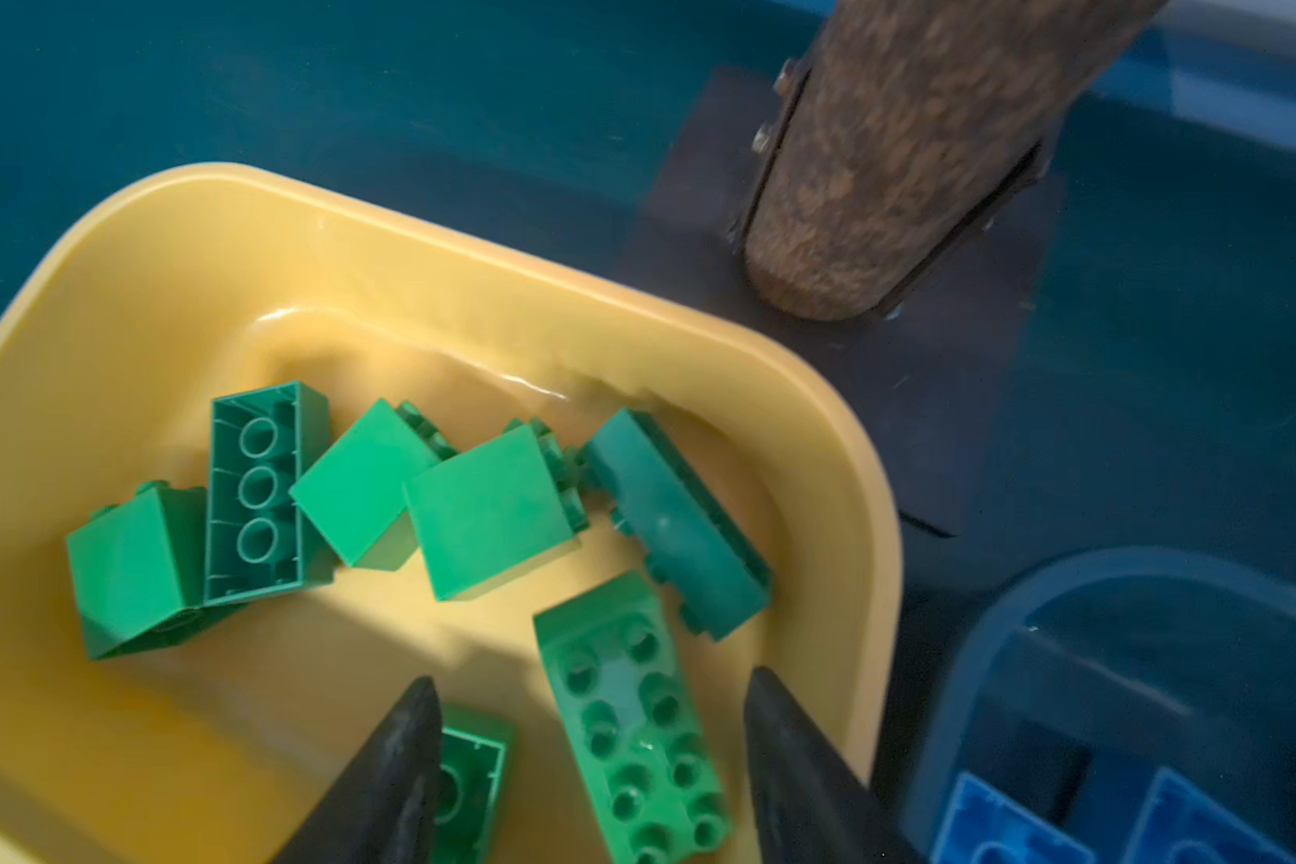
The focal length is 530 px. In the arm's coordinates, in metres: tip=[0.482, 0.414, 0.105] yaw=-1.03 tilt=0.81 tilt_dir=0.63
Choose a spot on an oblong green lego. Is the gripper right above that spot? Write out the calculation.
Oblong green lego: at (629, 741)
Going straight down, the gripper lands at: (588, 673)
Offset right in the picture ≈ 0.009 m
Offset up in the picture ≈ -0.014 m
Picture right, in the arm's axes = (cos(yaw), sin(yaw)) = (cos(-1.03), sin(-1.03)) = (0.515, -0.857)
Picture up, in the arm's axes = (-sin(yaw), cos(yaw)) = (0.857, 0.515)
Move = offset right × picture right + offset up × picture up = 0.009 × (0.515, -0.857) + (-0.014) × (0.857, 0.515) = (-0.007, -0.015) m
New position = tip + move = (0.482, 0.414) + (-0.007, -0.015) = (0.475, 0.399) m
Distance to move = √((-0.007)² + (-0.015)²) = 0.017 m
Lined up (within 0.02 m)? 0.017 < 0.02, so yes
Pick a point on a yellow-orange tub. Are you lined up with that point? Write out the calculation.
Yellow-orange tub: at (389, 261)
Going straight down, the gripper lands at: (588, 673)
Offset right in the picture ≈ -0.062 m
Offset up in the picture ≈ 0.108 m
Picture right, in the arm's axes = (cos(yaw), sin(yaw)) = (cos(-1.03), sin(-1.03)) = (0.515, -0.857)
Picture up, in the arm's axes = (-sin(yaw), cos(yaw)) = (0.857, 0.515)
Move = offset right × picture right + offset up × picture up = -0.062 × (0.515, -0.857) + 0.108 × (0.857, 0.515) = (0.061, 0.109) m
New position = tip + move = (0.482, 0.414) + (0.061, 0.109) = (0.543, 0.523) m
Distance to move = √(0.061² + 0.109²) = 0.125 m
Lined up (within 0.02 m)? 0.125 ≥ 0.02, so no
